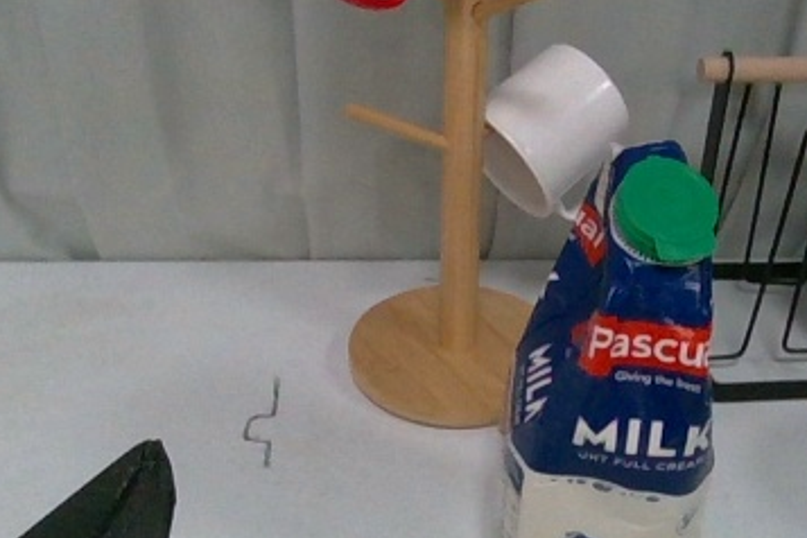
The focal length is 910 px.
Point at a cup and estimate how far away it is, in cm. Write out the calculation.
Position in the image: (557, 118)
Edge pixels: (507, 194), (591, 61)
Span in the image = sqrt((591 - 507)^2 + (194 - 61)^2) = 157 px
True span: about 8.7 cm
Distance = focal length * true span / span in the image = 910 * 8.7 / 157 = 50.4 cm
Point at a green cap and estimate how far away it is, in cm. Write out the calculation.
Position in the image: (665, 204)
Edge pixels: (613, 209), (717, 209)
Span in the image = 717 - 613 = 104 px
True span: about 3.0 cm
Distance = focal length * true span / span in the image = 910 * 3.0 / 104 = 26.2 cm
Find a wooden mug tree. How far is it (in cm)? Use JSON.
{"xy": [430, 351], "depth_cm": 52.2}
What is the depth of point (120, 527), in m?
0.085
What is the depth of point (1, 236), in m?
0.606
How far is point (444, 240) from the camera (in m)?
0.485
